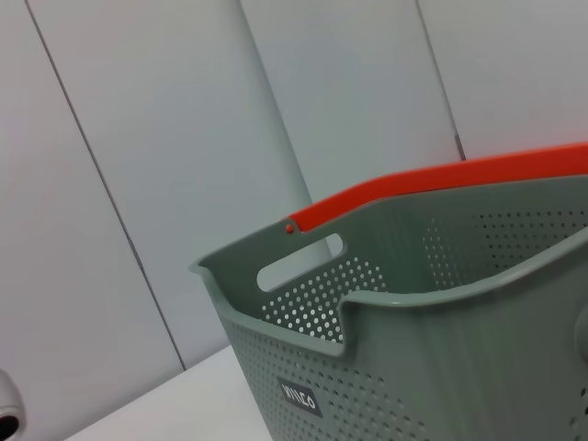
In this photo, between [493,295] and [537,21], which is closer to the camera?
[493,295]

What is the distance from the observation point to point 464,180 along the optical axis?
1.762 feet

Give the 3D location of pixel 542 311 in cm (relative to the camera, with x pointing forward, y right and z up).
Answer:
(24.5, 10.6, -3.9)

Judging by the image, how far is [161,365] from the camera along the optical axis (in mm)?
853

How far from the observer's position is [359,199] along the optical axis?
0.630 m

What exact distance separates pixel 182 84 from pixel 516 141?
0.530 m

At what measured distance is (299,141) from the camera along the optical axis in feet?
2.877

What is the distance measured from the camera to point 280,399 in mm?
438

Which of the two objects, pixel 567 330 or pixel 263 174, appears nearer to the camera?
pixel 567 330

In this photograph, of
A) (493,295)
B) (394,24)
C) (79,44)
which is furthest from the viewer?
(79,44)

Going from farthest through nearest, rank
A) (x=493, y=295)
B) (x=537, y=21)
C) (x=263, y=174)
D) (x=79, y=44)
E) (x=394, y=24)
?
1. (x=263, y=174)
2. (x=79, y=44)
3. (x=394, y=24)
4. (x=537, y=21)
5. (x=493, y=295)

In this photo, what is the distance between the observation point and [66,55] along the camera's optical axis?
77.3 cm

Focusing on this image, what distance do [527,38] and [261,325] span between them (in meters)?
0.306

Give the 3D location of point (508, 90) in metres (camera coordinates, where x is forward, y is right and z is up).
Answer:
(0.479, 0.178, 0.113)

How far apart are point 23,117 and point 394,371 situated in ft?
2.186

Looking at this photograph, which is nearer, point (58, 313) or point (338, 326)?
point (338, 326)

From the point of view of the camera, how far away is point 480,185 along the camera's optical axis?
52.1cm

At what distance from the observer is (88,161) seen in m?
0.792

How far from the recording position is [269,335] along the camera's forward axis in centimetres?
37.5

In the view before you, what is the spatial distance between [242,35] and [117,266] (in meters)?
0.408

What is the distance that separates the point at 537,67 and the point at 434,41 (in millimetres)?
119

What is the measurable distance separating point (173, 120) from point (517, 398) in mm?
698

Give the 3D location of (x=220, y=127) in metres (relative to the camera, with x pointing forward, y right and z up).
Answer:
(0.877, -0.126, 0.150)
